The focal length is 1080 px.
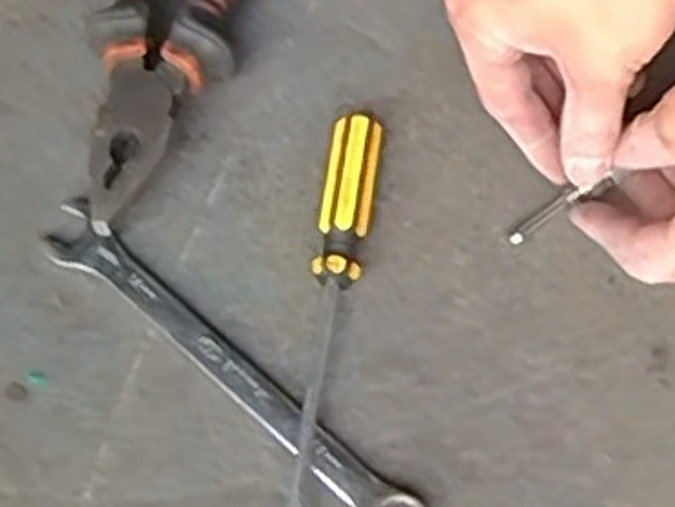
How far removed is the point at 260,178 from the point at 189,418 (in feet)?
0.326

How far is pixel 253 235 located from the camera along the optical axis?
1.384 feet

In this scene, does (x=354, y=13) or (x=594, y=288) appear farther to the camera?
(x=354, y=13)

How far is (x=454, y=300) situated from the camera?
411 millimetres

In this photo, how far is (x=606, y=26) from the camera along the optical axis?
1.154 feet

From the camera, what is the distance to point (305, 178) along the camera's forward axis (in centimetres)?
42.9

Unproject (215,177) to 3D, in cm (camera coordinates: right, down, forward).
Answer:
(-4.9, -3.0, 42.9)

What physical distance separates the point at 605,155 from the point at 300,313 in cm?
12.8

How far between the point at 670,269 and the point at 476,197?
0.091m

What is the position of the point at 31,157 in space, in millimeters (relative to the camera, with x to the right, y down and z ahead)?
(-122, -38, 432)

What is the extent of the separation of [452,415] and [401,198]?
0.089 metres

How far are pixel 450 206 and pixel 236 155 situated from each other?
0.088 m

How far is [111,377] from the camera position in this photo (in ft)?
1.310

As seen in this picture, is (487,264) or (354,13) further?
(354,13)

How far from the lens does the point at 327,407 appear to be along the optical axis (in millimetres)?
395

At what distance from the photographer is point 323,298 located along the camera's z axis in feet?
1.334

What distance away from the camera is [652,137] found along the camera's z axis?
38.2 cm

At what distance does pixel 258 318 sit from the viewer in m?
0.409

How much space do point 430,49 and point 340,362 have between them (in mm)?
140

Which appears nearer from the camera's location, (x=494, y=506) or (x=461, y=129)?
(x=494, y=506)

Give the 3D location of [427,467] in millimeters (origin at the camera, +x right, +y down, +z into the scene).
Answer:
(33, 78, 390)
